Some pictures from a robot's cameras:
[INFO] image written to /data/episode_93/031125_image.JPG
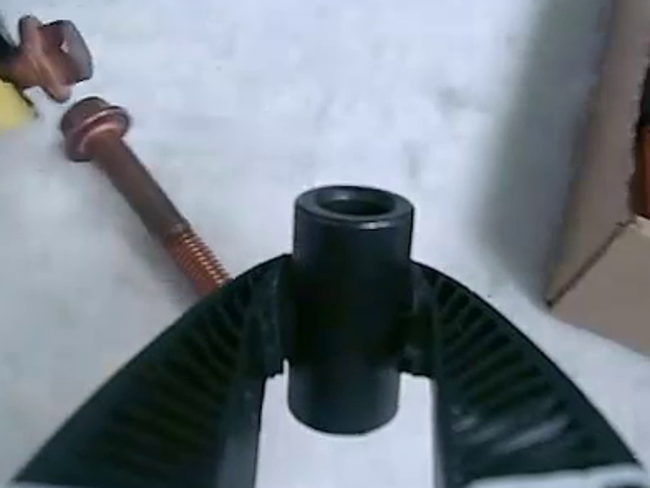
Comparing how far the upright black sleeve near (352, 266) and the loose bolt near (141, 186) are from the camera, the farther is the loose bolt.
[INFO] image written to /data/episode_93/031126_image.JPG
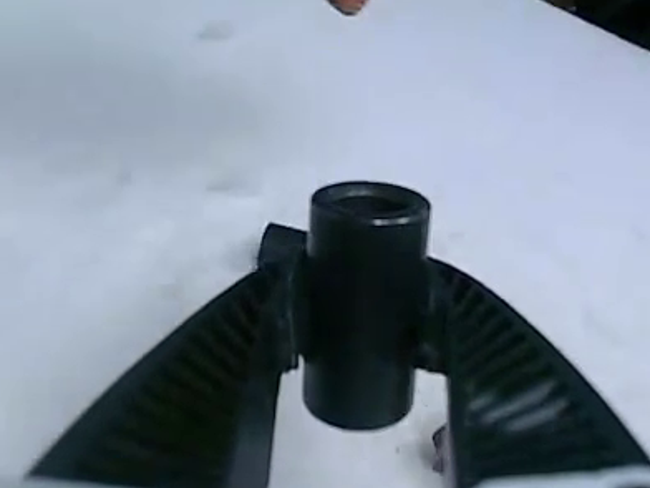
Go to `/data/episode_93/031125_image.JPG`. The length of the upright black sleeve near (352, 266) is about 4 centimeters.
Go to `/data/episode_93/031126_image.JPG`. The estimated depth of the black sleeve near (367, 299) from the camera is 12 centimeters.
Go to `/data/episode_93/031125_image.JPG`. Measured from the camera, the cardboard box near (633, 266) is 17 centimeters away.
